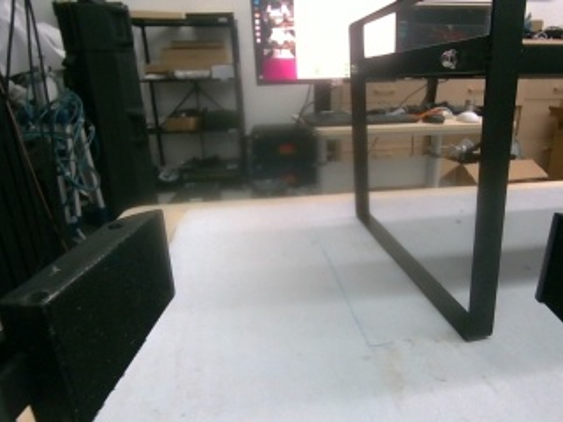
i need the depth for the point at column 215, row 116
2.92 metres

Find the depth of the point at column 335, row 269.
0.29 metres

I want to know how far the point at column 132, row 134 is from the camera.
2.22 metres

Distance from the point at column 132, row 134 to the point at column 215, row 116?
0.83 metres

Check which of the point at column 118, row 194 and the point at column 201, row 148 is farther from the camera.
The point at column 201, row 148

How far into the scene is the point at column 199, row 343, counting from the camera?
0.22 metres

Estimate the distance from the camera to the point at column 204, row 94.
3.11 metres

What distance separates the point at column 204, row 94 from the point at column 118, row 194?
1.25 metres

